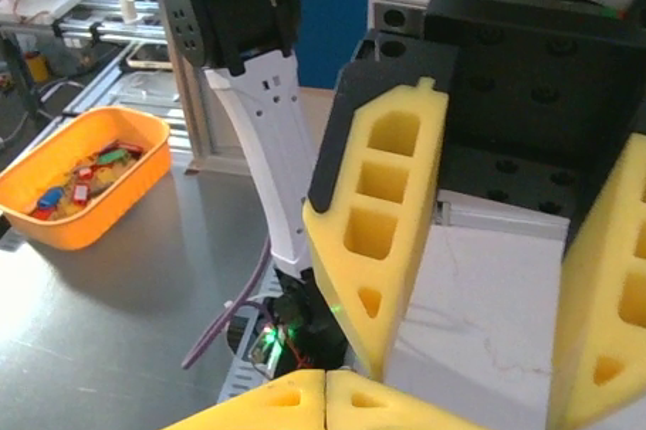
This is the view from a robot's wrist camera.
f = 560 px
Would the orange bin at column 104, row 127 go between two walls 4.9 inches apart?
no
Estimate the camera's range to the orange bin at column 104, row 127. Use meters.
0.870 meters
